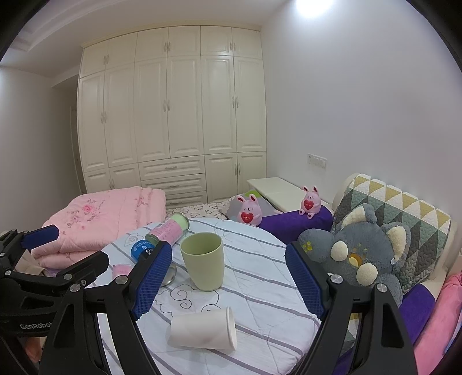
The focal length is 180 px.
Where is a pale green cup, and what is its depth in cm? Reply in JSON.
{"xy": [210, 254], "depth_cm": 28.1}
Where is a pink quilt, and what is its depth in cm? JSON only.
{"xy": [95, 219], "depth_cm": 90.6}
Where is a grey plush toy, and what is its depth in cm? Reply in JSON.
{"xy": [366, 253], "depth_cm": 51.8}
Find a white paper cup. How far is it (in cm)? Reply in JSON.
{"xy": [209, 330], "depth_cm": 18.4}
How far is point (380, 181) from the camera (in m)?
0.694
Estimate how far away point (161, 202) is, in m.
1.389
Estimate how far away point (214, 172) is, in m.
2.106
